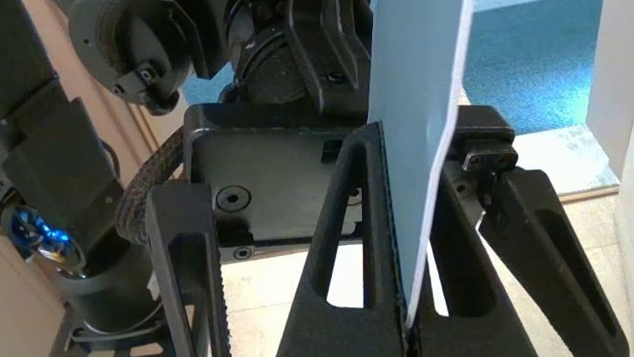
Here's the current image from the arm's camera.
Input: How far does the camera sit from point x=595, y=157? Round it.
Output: The depth is 124 cm.
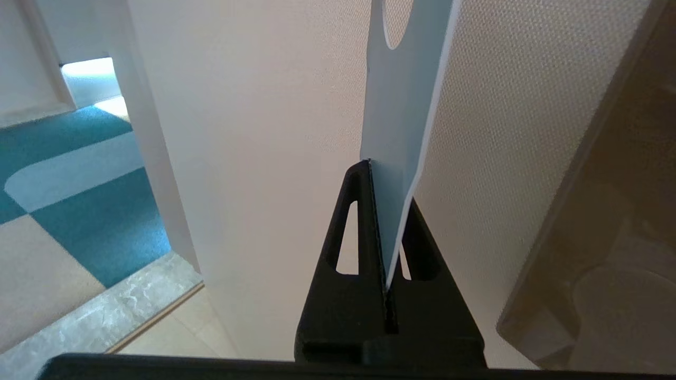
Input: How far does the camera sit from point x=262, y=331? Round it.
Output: The depth is 64 cm.
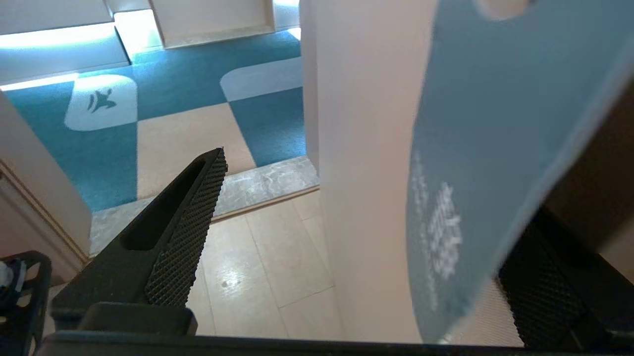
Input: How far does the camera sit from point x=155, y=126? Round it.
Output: The depth is 176 cm.
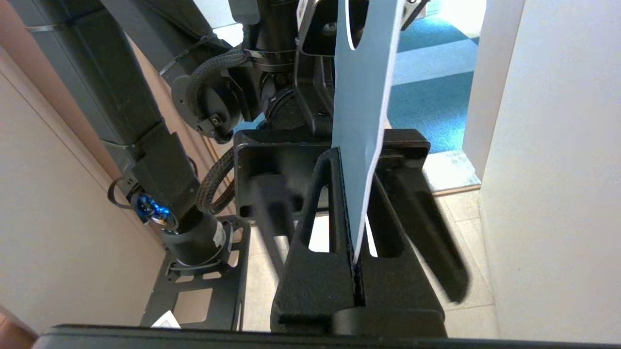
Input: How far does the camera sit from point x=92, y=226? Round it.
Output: The depth is 82 cm.
